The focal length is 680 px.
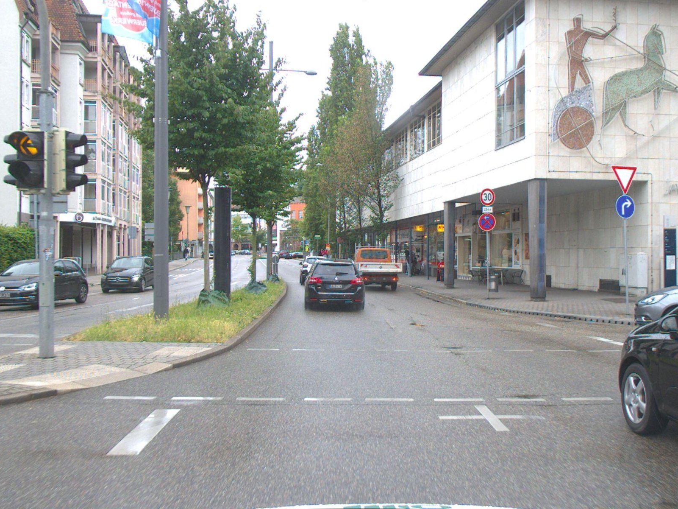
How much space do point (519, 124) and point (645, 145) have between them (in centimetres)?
418

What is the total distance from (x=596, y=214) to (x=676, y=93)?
522 centimetres

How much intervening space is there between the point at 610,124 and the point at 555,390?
16.6 meters

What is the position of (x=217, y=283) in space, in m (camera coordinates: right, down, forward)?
(-3.27, 0.75, 18.62)

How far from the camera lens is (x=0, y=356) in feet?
35.6

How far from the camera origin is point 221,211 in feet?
61.2

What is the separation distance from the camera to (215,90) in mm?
15731

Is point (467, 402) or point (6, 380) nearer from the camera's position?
point (467, 402)

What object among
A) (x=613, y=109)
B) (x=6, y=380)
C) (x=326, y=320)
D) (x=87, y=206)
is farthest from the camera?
(x=87, y=206)

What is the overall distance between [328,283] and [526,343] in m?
7.46

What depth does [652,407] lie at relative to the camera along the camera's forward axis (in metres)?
5.67

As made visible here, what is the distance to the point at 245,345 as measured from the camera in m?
12.3

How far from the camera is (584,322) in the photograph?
17269mm

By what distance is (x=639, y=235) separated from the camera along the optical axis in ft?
75.6

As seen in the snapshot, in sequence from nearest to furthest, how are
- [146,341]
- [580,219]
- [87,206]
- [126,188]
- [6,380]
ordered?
[6,380] → [146,341] → [580,219] → [87,206] → [126,188]

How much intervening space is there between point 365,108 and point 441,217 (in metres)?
12.7

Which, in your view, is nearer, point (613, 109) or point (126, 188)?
point (613, 109)

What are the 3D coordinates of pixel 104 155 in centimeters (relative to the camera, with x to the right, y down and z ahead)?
(-1771, -713, 5216)

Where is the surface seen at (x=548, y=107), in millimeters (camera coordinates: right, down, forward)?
(6809, -4518, 21949)

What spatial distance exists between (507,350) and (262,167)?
13840 millimetres

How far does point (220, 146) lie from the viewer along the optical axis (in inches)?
632

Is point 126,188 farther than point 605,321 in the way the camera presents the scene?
Yes

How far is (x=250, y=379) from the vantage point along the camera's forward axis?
869 cm
